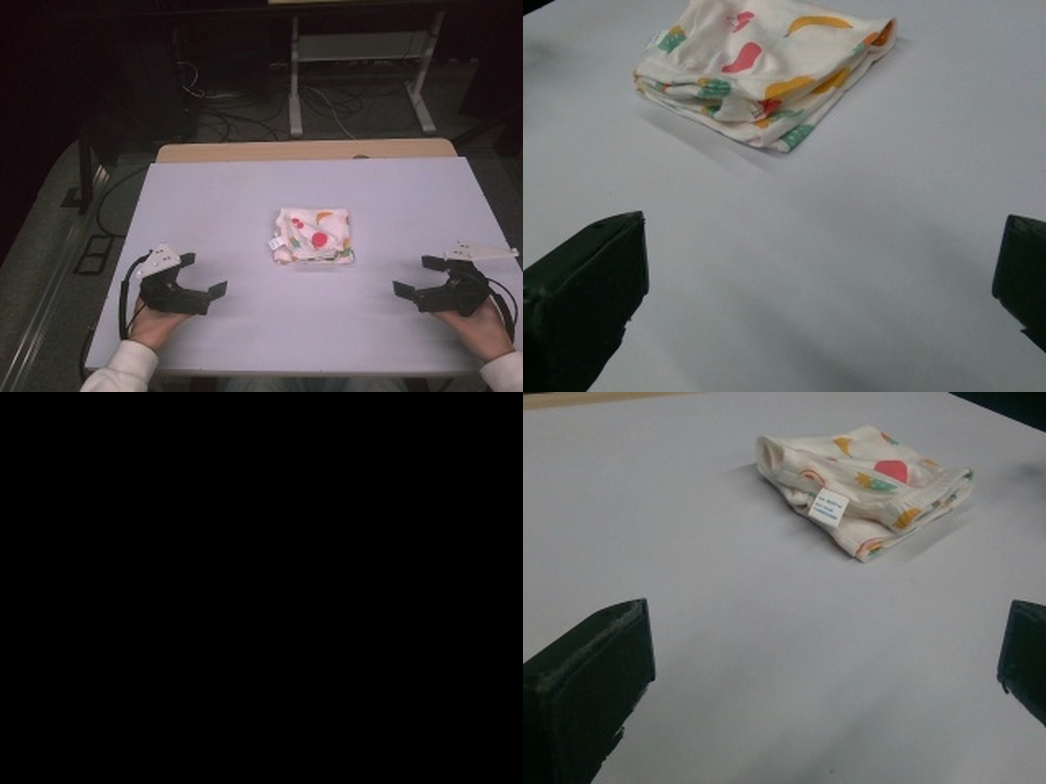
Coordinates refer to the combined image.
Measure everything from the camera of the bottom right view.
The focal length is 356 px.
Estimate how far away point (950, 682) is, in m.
0.182
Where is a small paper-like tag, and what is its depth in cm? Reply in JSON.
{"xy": [828, 507], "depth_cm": 23.2}
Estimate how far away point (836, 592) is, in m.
0.210
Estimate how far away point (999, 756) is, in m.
0.158
